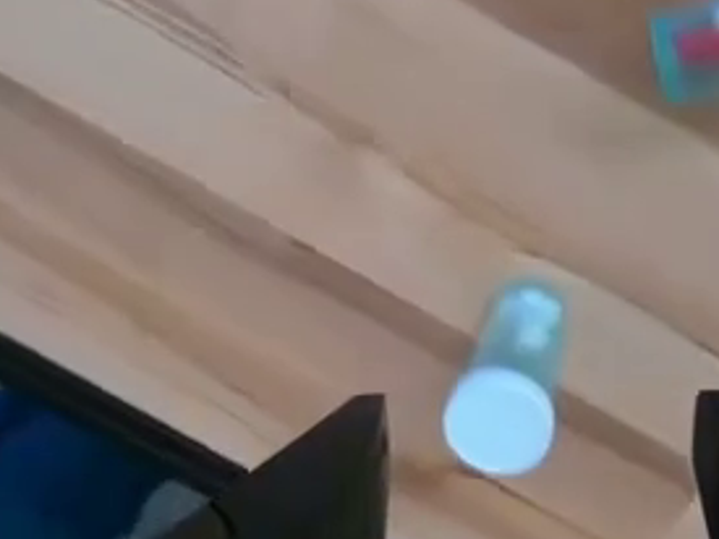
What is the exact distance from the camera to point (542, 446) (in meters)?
0.198

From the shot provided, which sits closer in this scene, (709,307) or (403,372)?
(709,307)

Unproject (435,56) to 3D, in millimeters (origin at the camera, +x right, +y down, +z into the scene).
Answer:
(21, -58, 231)

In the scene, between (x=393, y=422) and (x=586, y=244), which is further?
(x=393, y=422)

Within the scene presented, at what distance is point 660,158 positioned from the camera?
221 millimetres

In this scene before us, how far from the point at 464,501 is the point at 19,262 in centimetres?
17.3

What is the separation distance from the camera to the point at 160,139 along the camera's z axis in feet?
0.881

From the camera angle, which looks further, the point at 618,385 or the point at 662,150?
the point at 618,385

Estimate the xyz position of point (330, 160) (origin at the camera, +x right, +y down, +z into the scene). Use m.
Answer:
(-0.007, -0.032, 0.253)

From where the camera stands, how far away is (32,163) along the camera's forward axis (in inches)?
11.30

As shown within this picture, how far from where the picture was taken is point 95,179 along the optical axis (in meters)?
0.282

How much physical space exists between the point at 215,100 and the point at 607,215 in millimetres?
120

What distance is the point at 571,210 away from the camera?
0.772 ft

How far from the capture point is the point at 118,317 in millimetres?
302

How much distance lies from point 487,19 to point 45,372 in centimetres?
20.5

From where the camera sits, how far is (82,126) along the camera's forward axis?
0.902ft

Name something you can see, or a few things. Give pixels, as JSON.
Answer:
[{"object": "clear greenish cylindrical bottle", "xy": [511, 378]}]

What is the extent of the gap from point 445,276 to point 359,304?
0.101 feet
